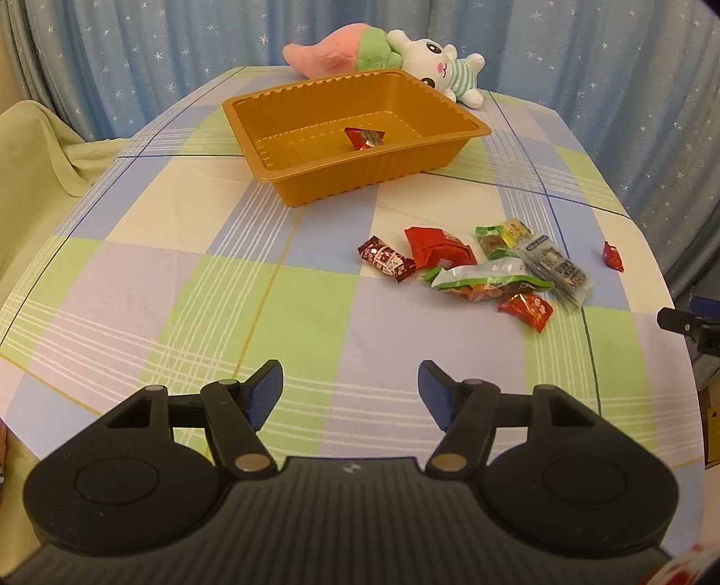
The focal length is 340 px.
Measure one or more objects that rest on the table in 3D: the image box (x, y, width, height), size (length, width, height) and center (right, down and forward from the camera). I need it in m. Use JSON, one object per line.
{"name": "clear plastic snack packet", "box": [423, 257, 130, 45], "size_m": [0.112, 0.033, 0.028], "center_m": [0.108, -0.007, 0.271]}

